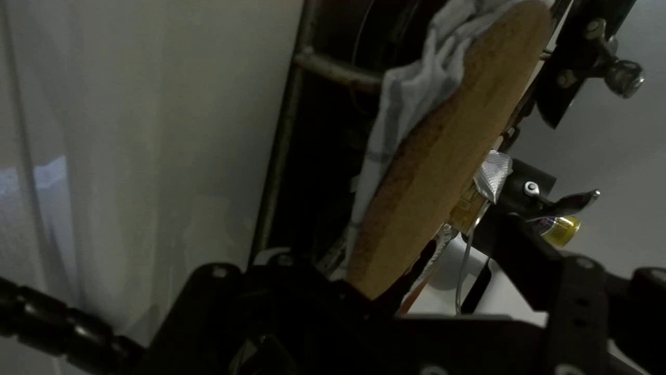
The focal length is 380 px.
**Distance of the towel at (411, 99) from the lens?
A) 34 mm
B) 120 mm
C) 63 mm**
B)

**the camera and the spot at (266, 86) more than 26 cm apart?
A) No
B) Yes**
A)

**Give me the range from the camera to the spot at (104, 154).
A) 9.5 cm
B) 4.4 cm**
A)

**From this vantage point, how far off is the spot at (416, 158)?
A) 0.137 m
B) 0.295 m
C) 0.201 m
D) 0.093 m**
A)

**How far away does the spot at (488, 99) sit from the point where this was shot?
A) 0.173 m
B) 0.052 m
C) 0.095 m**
A)

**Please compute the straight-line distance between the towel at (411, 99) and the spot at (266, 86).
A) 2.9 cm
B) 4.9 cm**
B)

